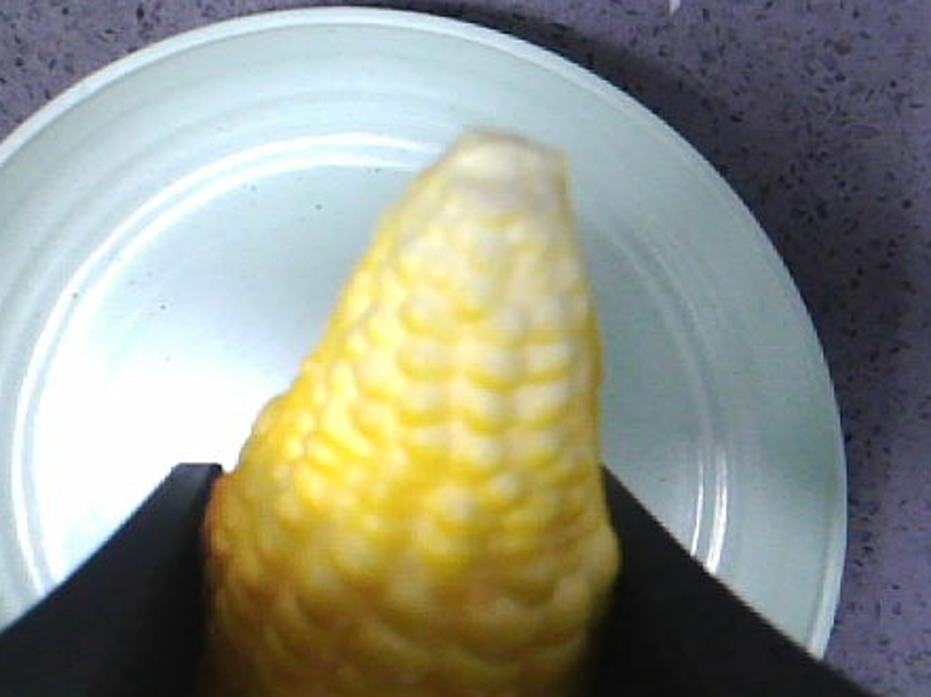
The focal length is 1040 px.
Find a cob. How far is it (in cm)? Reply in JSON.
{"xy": [416, 554], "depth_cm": 8.7}
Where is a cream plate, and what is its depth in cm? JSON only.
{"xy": [134, 269], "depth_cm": 22.8}
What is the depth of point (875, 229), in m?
0.231
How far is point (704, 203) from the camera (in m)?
0.203
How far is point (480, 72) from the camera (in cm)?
20.8
